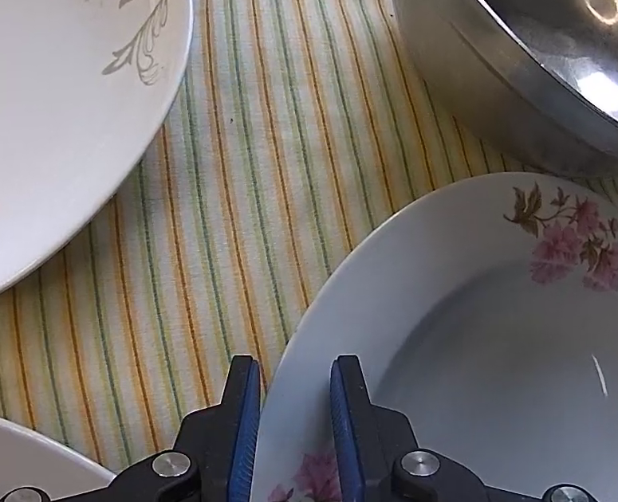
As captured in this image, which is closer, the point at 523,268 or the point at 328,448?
the point at 328,448

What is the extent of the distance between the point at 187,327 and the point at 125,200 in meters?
0.044

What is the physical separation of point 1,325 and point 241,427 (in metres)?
0.087

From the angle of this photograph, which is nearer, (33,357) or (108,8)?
(33,357)

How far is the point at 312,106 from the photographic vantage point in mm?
168

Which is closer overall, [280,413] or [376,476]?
[376,476]

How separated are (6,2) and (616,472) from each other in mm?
308

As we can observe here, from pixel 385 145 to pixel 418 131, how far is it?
1.6 cm

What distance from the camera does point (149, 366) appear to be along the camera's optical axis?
0.137m

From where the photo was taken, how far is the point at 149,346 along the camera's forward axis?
0.138 meters

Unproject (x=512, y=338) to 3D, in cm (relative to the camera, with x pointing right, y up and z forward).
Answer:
(7.1, -3.0, 15.9)

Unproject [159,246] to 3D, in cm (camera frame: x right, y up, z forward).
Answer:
(-4.5, 0.1, 14.5)

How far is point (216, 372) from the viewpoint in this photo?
14.2cm

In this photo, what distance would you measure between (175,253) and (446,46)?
0.338ft

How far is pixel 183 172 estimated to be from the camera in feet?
0.499

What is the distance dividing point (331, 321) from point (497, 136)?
84 mm

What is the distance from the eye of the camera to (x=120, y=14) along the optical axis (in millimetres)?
151

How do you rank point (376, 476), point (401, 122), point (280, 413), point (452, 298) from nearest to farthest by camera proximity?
point (376, 476), point (280, 413), point (452, 298), point (401, 122)

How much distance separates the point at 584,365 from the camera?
0.538 ft

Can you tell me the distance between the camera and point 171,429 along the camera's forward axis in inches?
5.34

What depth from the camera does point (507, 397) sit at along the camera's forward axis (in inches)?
6.12

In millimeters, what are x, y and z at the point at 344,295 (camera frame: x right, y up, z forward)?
(9, -12, 132)

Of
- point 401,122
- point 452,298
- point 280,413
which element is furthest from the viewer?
point 401,122
